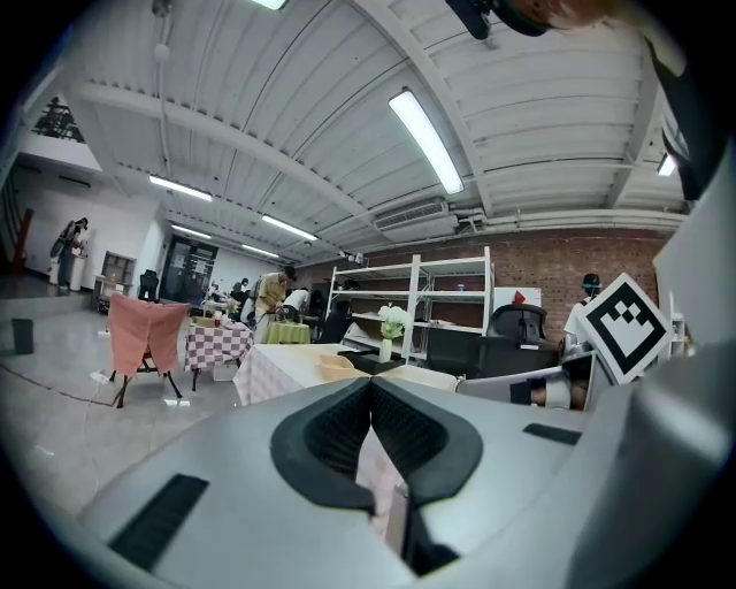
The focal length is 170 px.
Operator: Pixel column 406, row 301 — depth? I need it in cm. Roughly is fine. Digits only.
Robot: 309
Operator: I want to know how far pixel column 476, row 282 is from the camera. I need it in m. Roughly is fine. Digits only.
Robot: 2.33
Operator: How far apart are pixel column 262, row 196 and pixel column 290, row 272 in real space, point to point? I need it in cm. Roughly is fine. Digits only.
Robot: 179
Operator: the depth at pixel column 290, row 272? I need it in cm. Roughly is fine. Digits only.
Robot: 239
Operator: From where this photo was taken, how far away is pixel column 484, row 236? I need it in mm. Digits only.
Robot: 2375
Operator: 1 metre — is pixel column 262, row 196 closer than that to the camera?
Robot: No
